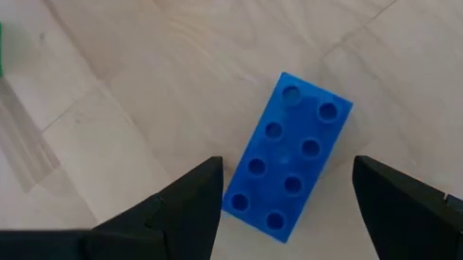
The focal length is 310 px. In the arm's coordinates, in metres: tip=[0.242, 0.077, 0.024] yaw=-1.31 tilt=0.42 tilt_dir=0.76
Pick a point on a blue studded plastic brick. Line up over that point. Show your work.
Blue studded plastic brick: pixel (306, 112)
Where the gripper would land: (292, 161)
Gap right in the picture ≈ 0.005 m
Gap up in the picture ≈ 0.019 m
Picture right, in the arm's axes = (cos(yaw), sin(yaw)) = (cos(-1.31), sin(-1.31)) = (0.258, -0.966)
Picture up, in the arm's axes = (-sin(yaw), cos(yaw)) = (0.966, 0.258)
Move = gap right × picture right + gap up × picture up = 0.005 × (0.258, -0.966) + 0.019 × (0.966, 0.258) = (0.020, 0.000) m
New position = tip + move = (0.242, 0.077) + (0.020, 0.000) = (0.262, 0.077) m
Length of the move = √(0.020² + 0.000²) = 0.02000 m
Lined up to begin with (within 0.02 m)? 0.02000 ≥ 0.02, so no
